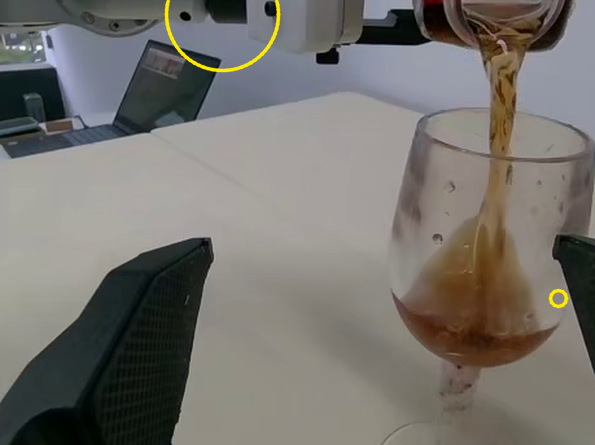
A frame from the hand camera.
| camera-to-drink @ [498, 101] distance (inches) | 7.2 |
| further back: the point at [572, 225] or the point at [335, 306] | point at [335, 306] |
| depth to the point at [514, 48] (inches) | 6.9 |
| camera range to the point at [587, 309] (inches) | 3.5 |
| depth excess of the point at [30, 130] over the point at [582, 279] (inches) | 38.0 |
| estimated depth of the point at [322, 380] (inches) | 12.0 |
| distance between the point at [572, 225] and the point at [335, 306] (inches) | 8.4 |
